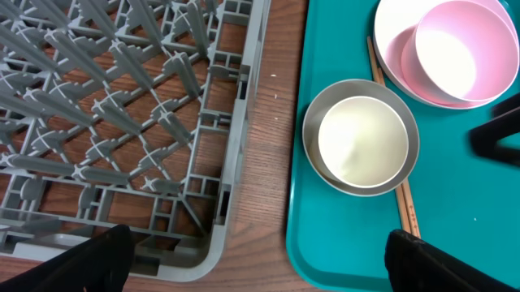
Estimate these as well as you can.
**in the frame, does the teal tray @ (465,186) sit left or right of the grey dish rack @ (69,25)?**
right

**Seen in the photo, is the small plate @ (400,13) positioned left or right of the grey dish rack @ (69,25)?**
right

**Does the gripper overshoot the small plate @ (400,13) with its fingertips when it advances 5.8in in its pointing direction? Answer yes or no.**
no

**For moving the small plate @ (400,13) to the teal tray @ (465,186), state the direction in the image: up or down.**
down

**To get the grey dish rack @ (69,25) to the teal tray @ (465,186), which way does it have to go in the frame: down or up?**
down

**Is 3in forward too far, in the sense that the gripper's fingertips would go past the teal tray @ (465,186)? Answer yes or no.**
no

